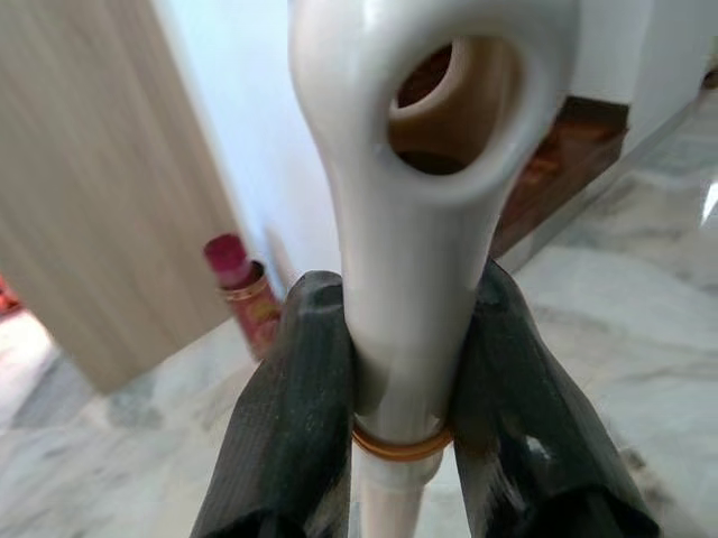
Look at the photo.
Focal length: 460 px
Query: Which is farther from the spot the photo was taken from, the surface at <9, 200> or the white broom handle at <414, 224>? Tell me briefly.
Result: The surface at <9, 200>, by depth.
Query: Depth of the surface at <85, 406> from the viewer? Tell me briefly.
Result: It's about 105.8 cm away.
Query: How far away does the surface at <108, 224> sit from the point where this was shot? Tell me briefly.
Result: About 91.4 cm from the camera.
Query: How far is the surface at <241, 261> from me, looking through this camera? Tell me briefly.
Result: 91.7 cm from the camera.
